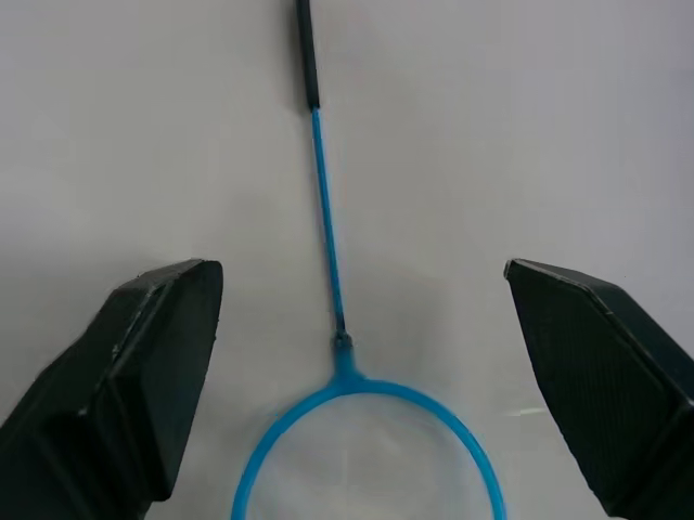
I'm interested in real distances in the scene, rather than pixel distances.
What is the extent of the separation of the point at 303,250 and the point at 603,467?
89 millimetres

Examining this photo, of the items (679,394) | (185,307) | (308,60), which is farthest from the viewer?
(308,60)

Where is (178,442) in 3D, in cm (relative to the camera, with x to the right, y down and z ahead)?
(-2.9, 3.2, 7.2)

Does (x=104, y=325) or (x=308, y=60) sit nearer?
(x=104, y=325)

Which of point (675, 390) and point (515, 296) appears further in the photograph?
point (515, 296)

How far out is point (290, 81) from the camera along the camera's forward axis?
12.9cm

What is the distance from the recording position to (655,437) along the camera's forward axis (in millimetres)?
58

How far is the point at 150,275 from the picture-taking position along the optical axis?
7.6 cm

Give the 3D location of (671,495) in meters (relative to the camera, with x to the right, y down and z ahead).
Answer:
(0.044, 0.032, 0.057)

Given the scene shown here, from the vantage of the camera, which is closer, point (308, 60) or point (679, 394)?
point (679, 394)

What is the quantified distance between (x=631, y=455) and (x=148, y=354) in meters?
0.073

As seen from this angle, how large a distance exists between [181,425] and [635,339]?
0.074 meters

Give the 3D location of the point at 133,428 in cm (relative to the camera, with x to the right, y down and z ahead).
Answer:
(-3.1, 2.5, 6.1)

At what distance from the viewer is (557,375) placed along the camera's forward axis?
3.14 inches

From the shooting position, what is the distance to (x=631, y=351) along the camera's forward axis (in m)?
0.062

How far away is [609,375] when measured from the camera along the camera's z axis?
6.6cm

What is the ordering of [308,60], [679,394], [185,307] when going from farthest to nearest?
[308,60] → [185,307] → [679,394]

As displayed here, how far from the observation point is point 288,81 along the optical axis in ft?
0.425

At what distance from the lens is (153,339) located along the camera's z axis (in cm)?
6.3

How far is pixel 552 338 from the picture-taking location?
0.081 metres

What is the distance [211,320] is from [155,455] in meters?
0.034

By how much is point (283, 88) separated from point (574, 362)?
10.7cm
